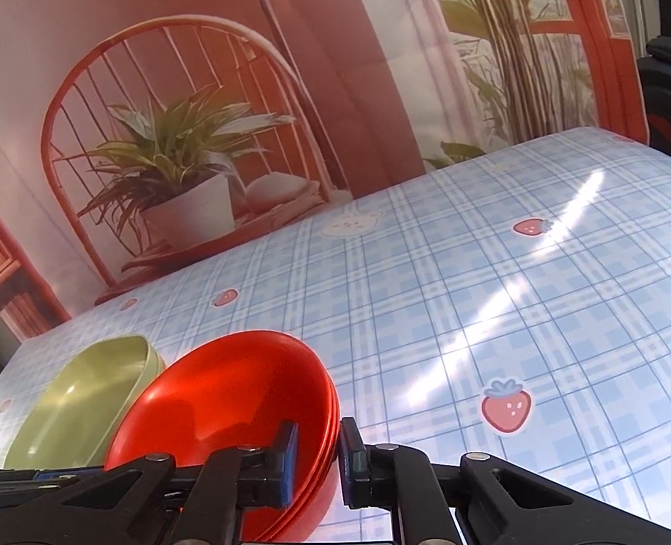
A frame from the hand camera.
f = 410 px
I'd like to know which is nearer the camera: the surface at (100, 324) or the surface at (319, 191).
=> The surface at (100, 324)
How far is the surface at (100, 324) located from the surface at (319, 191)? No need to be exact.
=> 349 mm
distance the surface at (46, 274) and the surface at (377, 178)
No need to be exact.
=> 582 mm
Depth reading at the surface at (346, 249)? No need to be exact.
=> 370 mm
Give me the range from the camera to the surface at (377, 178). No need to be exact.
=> 587 mm
